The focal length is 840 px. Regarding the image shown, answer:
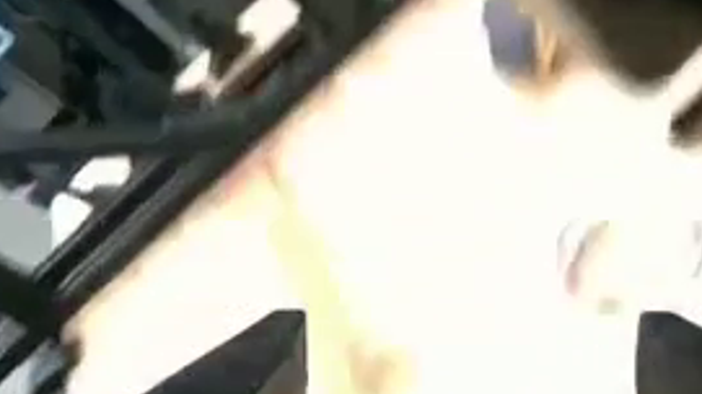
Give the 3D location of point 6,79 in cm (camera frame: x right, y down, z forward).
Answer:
(-101.4, -34.9, 251.6)

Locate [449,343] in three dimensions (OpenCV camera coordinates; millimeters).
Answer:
(55, 82, 466)

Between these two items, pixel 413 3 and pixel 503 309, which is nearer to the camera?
pixel 503 309

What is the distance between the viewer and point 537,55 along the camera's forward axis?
1.672 feet

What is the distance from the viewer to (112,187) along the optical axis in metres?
0.764

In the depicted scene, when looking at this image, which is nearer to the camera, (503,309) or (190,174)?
(503,309)

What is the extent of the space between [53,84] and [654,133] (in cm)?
242.6

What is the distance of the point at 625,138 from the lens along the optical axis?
18.15 inches

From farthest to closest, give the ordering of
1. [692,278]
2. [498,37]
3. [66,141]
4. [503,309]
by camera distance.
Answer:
[66,141]
[498,37]
[503,309]
[692,278]

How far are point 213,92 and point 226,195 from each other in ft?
0.430

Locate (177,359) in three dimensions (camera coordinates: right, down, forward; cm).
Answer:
(-12.4, 11.7, 61.1)

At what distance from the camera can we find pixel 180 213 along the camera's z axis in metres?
0.709

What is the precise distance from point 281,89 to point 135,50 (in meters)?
2.015

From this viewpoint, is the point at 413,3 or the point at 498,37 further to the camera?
the point at 413,3

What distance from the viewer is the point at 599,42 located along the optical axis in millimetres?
297

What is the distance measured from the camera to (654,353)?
98 millimetres

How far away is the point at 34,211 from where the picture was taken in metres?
2.723

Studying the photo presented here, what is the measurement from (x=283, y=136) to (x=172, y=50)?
6.737 ft

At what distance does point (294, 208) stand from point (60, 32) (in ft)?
6.797

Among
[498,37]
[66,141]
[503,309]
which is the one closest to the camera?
[503,309]

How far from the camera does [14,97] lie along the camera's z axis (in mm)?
2582

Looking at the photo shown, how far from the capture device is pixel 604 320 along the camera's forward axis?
0.412 m

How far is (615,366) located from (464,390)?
0.084m
